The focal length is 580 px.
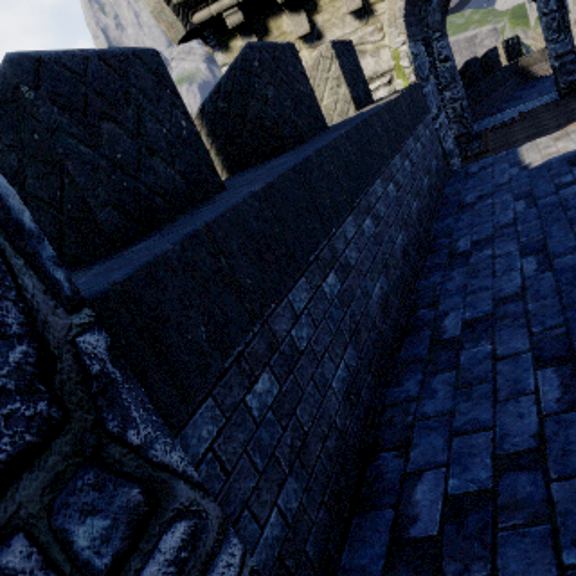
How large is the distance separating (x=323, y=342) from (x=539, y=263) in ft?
8.79

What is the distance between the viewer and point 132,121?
3.62m

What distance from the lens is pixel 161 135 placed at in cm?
383

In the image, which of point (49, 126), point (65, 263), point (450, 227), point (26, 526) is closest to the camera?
point (26, 526)

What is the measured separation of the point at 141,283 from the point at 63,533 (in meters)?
0.93

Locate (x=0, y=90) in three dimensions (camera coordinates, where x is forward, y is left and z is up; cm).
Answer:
(306, 131, 90)

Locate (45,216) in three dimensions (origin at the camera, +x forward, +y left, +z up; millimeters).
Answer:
(3268, 1215, 342)

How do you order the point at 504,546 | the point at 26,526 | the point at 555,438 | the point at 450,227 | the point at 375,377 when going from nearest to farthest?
the point at 26,526 < the point at 504,546 < the point at 555,438 < the point at 375,377 < the point at 450,227

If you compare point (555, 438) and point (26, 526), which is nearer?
point (26, 526)

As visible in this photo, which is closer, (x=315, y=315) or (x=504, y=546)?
(x=504, y=546)

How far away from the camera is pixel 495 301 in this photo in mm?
4733

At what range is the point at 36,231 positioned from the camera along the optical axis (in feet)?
6.14

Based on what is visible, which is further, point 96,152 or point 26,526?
point 96,152

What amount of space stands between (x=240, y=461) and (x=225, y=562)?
429 millimetres

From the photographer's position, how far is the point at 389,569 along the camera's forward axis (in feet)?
8.33

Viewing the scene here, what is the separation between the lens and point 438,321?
487 cm

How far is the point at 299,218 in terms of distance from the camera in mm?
3699

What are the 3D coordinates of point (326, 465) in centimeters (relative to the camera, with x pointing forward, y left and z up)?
(301, -22, -96)

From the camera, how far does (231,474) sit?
7.54 feet

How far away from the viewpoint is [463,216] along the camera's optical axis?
7546mm

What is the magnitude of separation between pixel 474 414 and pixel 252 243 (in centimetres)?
165

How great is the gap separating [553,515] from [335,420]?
1.31 m

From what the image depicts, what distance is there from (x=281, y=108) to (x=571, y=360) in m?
3.68
